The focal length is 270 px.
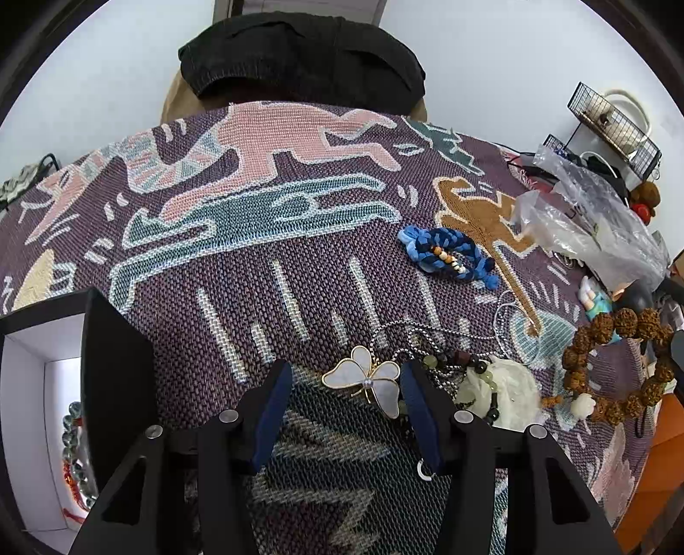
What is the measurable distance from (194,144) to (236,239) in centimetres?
14.8

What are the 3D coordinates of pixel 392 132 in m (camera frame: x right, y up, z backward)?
(0.062, 0.182, -0.292)

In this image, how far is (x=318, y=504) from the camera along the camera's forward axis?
0.286 feet

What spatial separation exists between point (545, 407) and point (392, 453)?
0.416 ft

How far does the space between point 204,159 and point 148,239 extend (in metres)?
0.11

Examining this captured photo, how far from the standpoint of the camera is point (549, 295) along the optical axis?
201 millimetres

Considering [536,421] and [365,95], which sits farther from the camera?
[365,95]

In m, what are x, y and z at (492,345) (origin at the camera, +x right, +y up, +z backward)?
(0.102, -0.045, -0.155)

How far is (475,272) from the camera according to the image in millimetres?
179

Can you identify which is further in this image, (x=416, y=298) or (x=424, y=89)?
(x=424, y=89)

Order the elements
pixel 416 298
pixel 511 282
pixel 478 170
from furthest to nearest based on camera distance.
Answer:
pixel 478 170 → pixel 511 282 → pixel 416 298

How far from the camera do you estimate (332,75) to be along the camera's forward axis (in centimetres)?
37.3

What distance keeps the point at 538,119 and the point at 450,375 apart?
897mm

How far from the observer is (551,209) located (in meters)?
0.24

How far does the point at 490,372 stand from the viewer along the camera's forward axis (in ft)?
0.43

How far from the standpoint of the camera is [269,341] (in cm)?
13.1

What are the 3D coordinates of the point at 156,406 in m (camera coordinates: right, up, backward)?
(-0.092, -0.061, -0.095)

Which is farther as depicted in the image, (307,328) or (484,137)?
(484,137)

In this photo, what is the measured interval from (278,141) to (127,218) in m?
0.16

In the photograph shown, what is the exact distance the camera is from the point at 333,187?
21.4cm

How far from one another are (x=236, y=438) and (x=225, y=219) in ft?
0.49

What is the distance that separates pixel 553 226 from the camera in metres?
0.20

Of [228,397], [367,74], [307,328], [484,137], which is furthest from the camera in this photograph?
[484,137]
